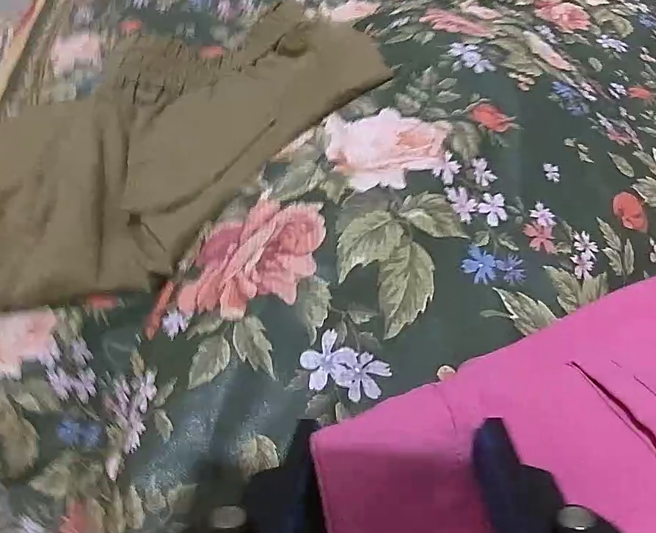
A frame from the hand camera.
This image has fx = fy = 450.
If you measured straight from the surface at (164, 342) to the surface at (198, 32) with a ruler, what would you get?
=> 33.7 cm
Is an olive garment visible?
=> yep
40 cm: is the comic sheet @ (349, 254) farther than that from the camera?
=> not found
Which is at less depth: the surface at (82, 66) or the surface at (205, 191)?
=> the surface at (205, 191)
